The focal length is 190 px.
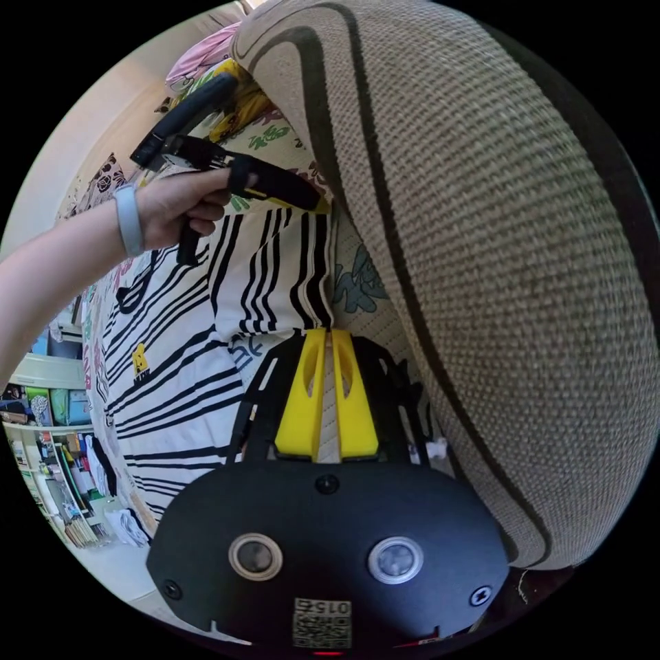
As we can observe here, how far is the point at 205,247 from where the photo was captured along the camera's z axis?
0.26m

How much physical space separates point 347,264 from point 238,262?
15.0cm

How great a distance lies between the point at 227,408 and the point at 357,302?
19.9 cm

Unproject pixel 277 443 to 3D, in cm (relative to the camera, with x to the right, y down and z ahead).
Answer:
(-1.9, 3.8, 6.0)

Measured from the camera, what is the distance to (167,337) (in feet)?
0.82

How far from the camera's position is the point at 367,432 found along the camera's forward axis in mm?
63

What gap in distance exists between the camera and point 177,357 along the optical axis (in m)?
0.24

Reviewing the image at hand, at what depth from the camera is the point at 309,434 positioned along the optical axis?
0.208 ft

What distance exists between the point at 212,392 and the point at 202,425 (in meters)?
0.06

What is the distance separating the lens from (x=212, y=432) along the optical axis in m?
0.21

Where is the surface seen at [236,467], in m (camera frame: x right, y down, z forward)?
(-0.028, 0.040, 0.046)

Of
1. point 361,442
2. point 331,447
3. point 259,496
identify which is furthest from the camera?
point 331,447

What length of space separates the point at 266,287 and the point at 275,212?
122 millimetres

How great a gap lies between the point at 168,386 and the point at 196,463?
128 millimetres

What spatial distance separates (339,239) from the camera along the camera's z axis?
212 millimetres

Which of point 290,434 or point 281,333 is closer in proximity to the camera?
point 290,434

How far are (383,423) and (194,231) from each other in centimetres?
21.0

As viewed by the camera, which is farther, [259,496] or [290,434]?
[290,434]

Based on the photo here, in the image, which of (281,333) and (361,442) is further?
(281,333)

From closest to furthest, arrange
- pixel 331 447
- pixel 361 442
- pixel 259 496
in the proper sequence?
pixel 259 496, pixel 361 442, pixel 331 447

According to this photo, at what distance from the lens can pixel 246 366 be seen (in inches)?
8.34

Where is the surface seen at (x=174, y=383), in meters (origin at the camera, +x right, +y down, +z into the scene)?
(-0.242, 0.075, 0.237)

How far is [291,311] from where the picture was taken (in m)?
0.20
